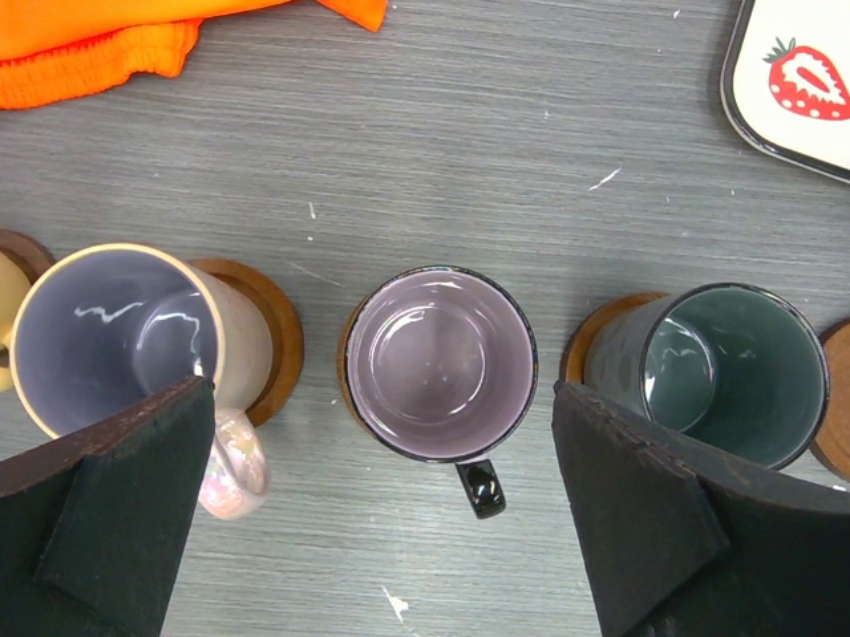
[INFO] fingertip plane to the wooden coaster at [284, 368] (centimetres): 11.5
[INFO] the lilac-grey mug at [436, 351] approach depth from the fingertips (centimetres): 12.5
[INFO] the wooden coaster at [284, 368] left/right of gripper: left
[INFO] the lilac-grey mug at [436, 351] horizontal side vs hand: right
